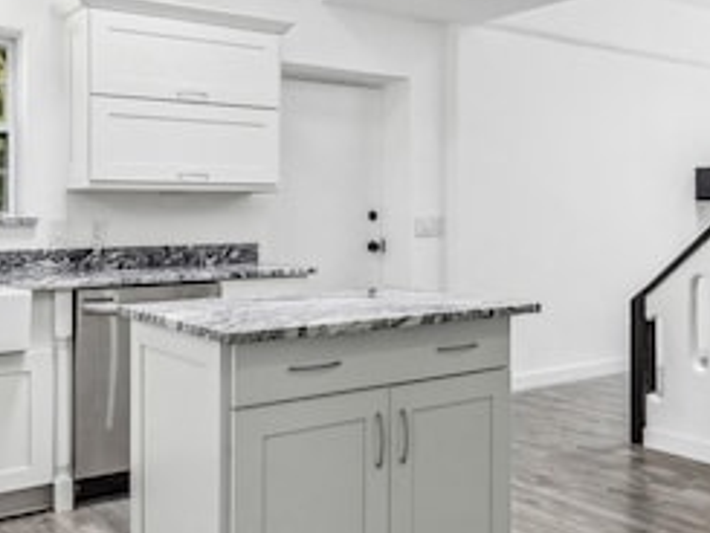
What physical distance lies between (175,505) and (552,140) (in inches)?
170

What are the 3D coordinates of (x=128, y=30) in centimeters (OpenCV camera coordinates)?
(-104, -111, 437)

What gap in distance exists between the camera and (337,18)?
5370mm

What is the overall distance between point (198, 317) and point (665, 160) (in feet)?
17.4

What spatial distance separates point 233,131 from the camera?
4.73m

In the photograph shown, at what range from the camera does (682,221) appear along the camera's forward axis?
707 cm

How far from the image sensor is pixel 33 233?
14.8ft

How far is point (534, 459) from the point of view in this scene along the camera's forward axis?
4.49m

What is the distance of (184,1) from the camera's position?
4838 millimetres

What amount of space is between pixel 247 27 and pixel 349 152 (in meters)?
1.30

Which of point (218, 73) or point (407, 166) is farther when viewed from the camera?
point (407, 166)

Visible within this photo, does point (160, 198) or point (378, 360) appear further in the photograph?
point (160, 198)

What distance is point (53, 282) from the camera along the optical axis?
4030 mm

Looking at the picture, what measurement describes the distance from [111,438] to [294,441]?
74.9 inches

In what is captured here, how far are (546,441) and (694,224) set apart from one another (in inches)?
125

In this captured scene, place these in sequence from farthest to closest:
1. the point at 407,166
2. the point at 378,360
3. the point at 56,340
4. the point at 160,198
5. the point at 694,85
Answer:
1. the point at 694,85
2. the point at 407,166
3. the point at 160,198
4. the point at 56,340
5. the point at 378,360

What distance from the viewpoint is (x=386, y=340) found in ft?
8.58

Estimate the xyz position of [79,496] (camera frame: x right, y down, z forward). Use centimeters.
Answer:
(-114, 96, 412)

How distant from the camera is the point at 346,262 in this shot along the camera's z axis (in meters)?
5.80

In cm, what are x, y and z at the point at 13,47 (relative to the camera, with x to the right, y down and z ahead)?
(-160, -105, 451)

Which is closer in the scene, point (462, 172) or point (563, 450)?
point (563, 450)

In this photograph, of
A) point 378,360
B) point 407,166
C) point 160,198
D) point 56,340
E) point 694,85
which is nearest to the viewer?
point 378,360

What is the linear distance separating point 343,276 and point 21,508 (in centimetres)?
239
